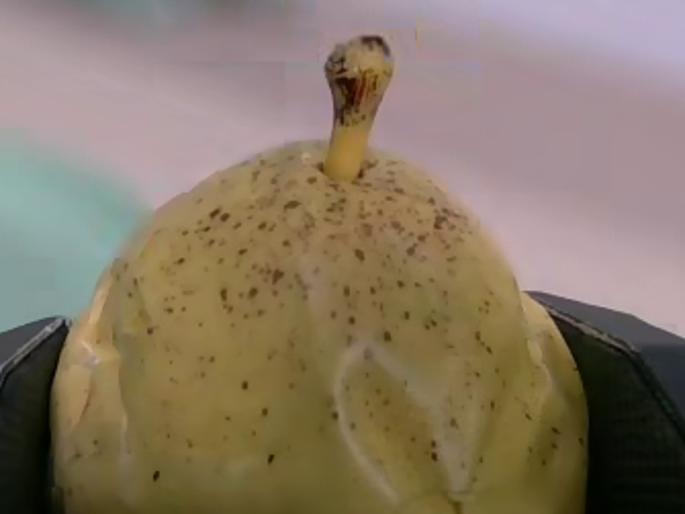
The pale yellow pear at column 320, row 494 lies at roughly 67 millimetres from the camera.
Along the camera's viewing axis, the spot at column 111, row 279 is 84 millimetres out.
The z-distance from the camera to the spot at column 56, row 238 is 271 millimetres.
